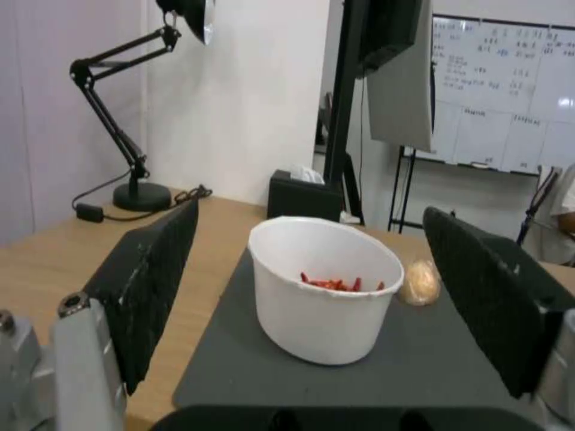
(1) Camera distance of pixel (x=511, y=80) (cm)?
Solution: 263.1
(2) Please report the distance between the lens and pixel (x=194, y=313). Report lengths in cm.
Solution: 43.3
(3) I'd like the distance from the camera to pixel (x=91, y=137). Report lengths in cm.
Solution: 91.3
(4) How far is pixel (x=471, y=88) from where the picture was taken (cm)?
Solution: 267.9
